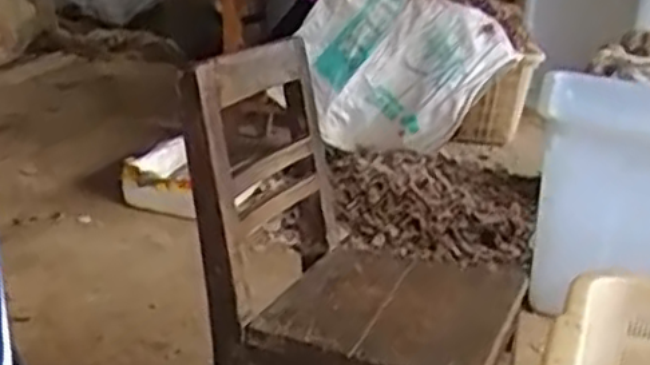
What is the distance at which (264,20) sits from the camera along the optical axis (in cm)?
213.1

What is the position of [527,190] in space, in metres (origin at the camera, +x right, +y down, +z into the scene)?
(0.434, 0.017, 1.880)

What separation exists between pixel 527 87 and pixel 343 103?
1.992 feet

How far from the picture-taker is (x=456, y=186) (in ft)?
5.84

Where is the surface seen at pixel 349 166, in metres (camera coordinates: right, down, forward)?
(0.052, -0.033, 1.835)

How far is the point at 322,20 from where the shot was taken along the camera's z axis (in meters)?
1.97

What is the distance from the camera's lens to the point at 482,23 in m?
1.95

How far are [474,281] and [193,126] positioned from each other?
1.235 feet

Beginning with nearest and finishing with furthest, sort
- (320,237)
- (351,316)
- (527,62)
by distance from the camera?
(351,316)
(320,237)
(527,62)

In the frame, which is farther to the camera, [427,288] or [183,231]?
[183,231]

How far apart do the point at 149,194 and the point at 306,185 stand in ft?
2.47

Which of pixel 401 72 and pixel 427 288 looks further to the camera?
pixel 401 72

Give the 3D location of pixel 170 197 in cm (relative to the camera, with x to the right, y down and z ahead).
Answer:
(-30.2, 2.9, 172.8)

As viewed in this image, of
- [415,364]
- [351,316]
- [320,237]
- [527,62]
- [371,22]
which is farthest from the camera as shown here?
[527,62]

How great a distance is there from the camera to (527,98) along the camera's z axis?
2325 mm

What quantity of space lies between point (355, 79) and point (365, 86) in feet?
0.09

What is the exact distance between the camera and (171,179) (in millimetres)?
1742

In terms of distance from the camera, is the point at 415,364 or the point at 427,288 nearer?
the point at 415,364

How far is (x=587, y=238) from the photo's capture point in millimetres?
1324

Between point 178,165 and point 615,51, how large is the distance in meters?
0.97

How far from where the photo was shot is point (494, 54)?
6.339 feet

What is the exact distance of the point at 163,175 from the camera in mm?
1767

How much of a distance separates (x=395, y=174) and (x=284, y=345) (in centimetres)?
94.5
